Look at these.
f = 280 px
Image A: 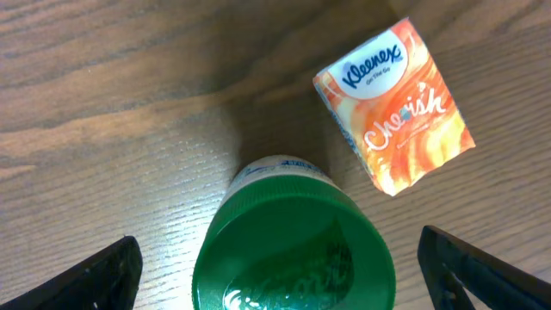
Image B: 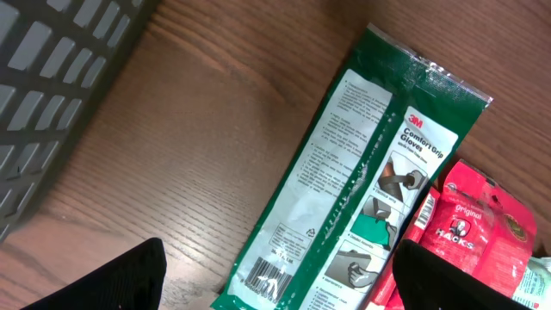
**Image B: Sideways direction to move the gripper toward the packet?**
right

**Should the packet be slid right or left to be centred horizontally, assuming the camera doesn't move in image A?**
left

